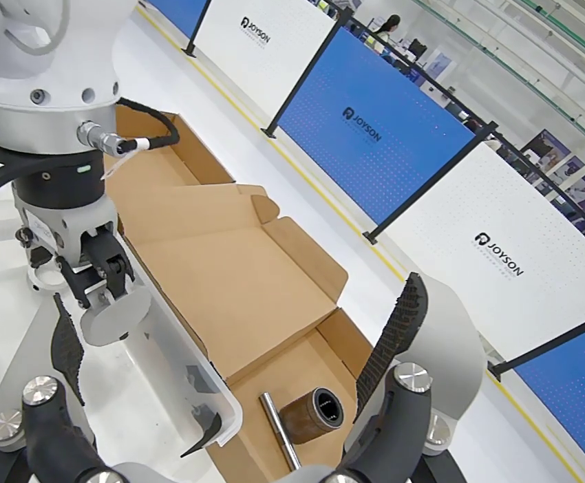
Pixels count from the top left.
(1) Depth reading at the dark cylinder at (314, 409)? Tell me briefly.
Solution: It's 38 centimeters away.
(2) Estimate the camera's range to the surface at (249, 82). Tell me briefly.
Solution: Somewhere near 327 centimeters.
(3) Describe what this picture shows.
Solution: A robot's wrist camera looks down on an open cardboard box holding a metal rod and a short hollow cylinder, with a clear plastic bin and another robot arm to the left and blue and white barrier panels behind.
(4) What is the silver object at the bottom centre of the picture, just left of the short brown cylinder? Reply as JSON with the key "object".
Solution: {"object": "metal rod"}
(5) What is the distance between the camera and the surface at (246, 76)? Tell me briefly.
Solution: 328 centimeters, roughly.
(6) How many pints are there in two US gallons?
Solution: There are 16 pints in two US gallons.
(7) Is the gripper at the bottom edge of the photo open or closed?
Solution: It is open.
